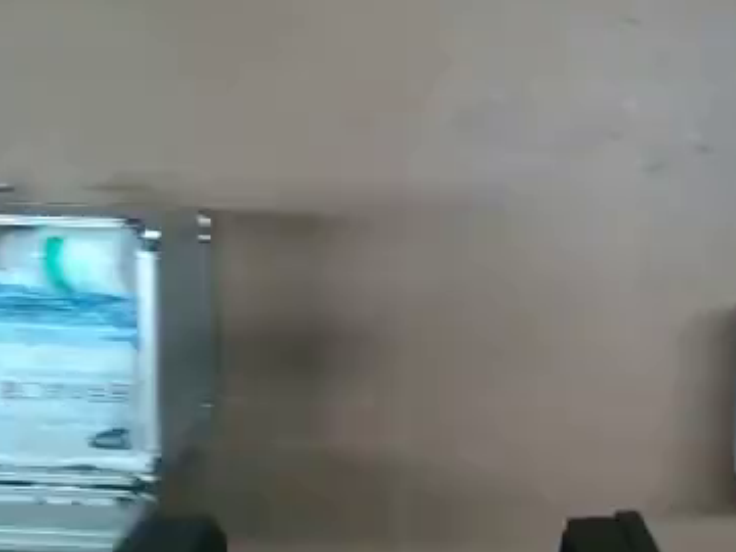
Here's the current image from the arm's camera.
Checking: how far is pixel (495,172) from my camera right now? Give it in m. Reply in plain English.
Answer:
Estimated at 0.55 m.
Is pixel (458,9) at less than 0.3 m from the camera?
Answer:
no
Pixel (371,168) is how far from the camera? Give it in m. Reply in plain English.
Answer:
About 0.56 m from the camera.
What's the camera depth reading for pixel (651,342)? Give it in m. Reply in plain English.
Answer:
Somewhere near 0.55 m.
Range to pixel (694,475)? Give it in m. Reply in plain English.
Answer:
It's 0.56 m away.
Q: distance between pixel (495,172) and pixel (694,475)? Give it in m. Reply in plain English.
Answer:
Best guess: 0.27 m.
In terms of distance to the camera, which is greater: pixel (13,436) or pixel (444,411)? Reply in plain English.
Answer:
Pixel (444,411) is farther.
